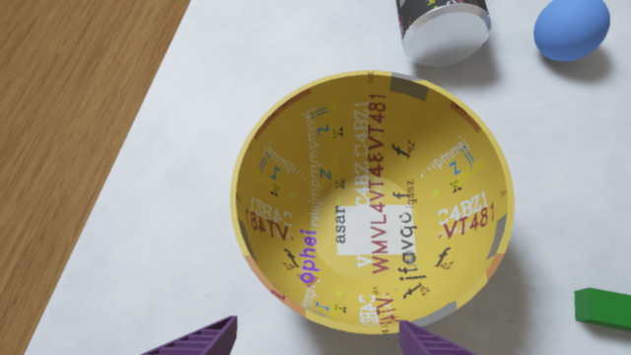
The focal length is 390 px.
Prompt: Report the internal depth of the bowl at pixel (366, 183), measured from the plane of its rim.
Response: 3in

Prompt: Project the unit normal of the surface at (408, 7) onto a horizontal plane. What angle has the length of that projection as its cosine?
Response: 29°

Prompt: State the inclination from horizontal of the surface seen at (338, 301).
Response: 55°

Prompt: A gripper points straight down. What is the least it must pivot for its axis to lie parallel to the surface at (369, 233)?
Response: 90°

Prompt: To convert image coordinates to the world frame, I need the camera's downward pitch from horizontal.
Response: 66°

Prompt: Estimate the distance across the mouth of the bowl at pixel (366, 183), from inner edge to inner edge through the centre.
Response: 6in

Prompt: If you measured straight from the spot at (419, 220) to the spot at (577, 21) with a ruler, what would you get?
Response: 8in

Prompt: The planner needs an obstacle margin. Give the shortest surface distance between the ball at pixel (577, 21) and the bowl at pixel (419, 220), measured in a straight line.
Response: 6in

